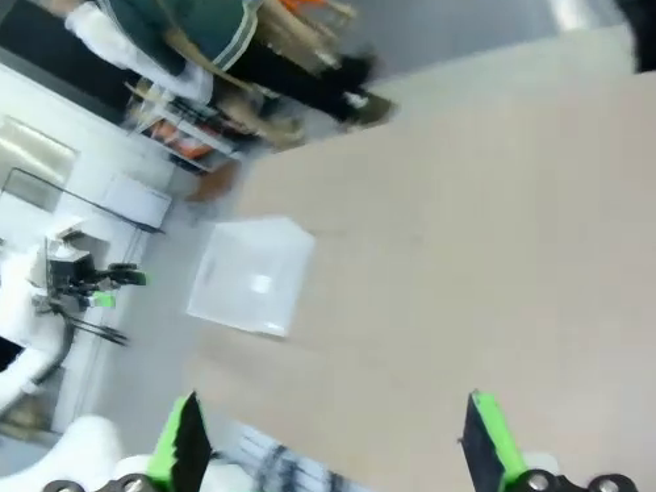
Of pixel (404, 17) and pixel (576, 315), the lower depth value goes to pixel (576, 315).
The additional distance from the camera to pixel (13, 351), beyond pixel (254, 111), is 0.5 metres.
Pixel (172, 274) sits 3.4 metres from the camera.
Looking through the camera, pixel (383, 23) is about 2.6 metres away.
